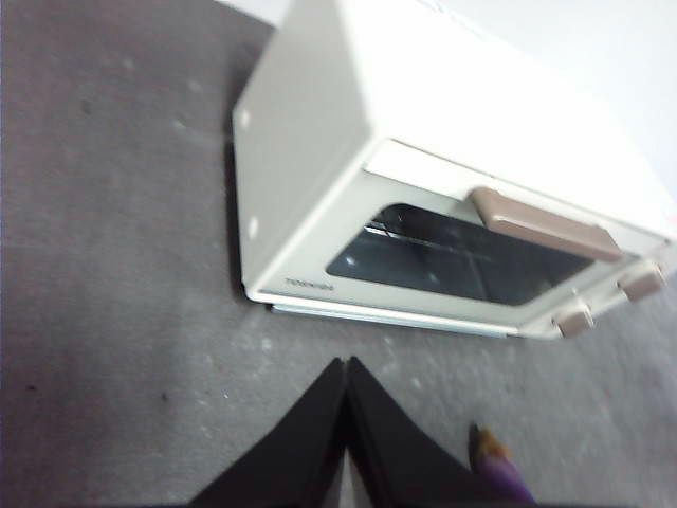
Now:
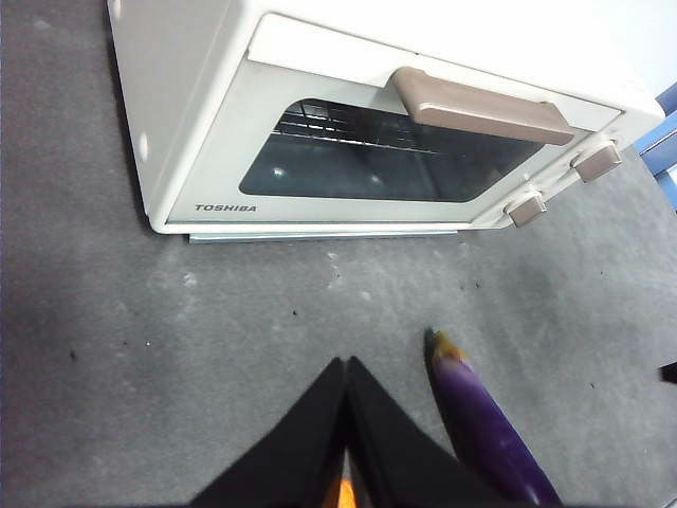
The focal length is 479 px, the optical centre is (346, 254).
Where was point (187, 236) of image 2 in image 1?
[270, 306]
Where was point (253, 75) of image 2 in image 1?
[364, 181]
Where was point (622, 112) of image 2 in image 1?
[666, 242]
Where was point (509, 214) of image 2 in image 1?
[557, 324]
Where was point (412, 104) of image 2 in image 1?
[487, 215]
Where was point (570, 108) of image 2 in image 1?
[620, 233]
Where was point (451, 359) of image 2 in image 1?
[495, 456]
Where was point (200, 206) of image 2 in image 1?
[289, 281]
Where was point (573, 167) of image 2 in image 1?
[620, 287]
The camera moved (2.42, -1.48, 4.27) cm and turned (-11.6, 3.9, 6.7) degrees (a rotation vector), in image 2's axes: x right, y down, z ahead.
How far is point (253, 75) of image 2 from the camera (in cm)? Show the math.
Match in image 1: (364, 181)
Lens distortion: small
With the camera's turn undone = (364, 181) rotated by (11.6, -3.9, -6.7) degrees = (316, 78)
Disparity in x = 316 - 253 = 63 px
Pixels from centre = 316 - 346 = -30 px
Depth = (focal length * move right - pixels from centre * move ahead) / disparity = (479 * 2.42 - (-30) * 4.27) / 63 = (1159.18 - (-128.1)) / 63 = 1287.28 / 63 = 20.4 cm
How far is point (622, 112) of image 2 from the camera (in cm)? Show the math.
Match in image 1: (666, 242)
Lens distortion: small
With the camera's turn undone = (666, 242) rotated by (11.6, -3.9, -6.7) degrees = (621, 110)
Disparity in y = 110 - 112 = -2 px, too small to triangulate
Estimated depth: about 35.2 cm
